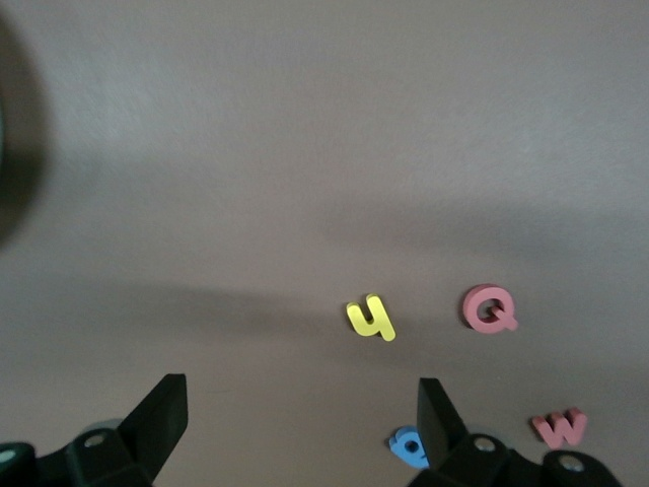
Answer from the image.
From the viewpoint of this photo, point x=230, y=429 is 27.7 cm away.
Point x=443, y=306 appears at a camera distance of 26.5 cm.
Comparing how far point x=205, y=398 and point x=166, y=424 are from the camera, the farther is point x=205, y=398.
